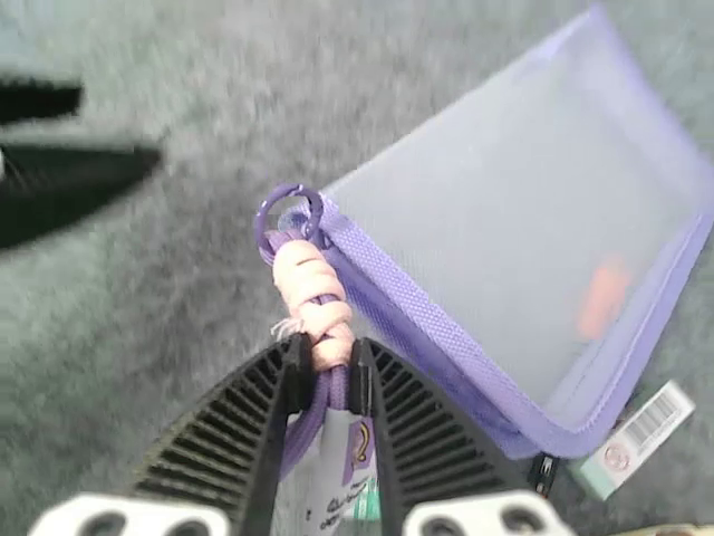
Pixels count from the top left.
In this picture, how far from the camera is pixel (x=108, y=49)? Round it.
29 cm.
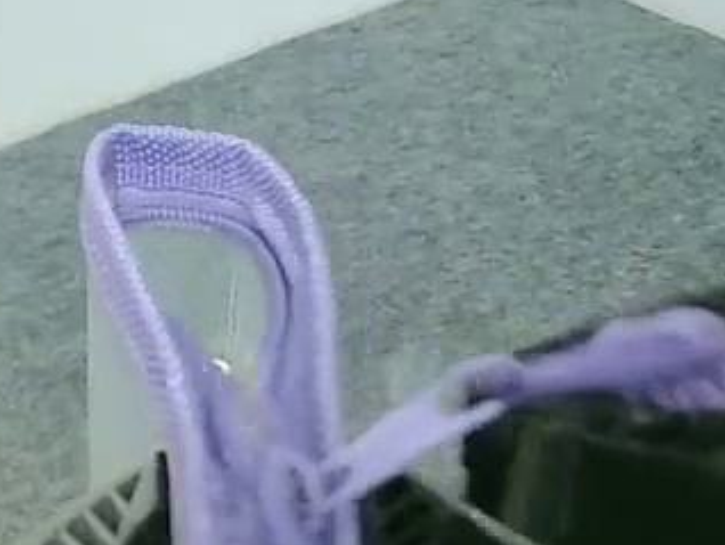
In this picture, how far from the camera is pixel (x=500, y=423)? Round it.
11 cm.
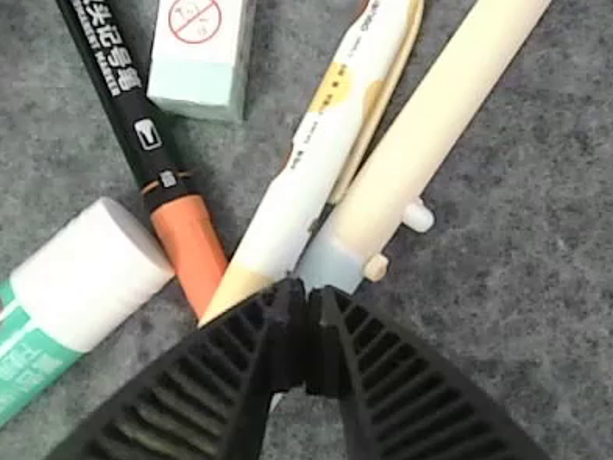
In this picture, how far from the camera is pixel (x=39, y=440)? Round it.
14 cm.
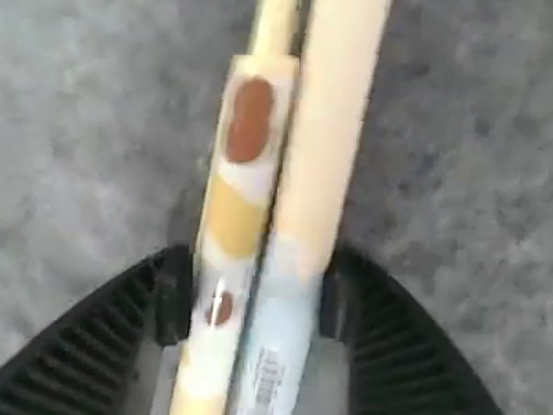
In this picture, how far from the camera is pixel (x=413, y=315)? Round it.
11 cm.
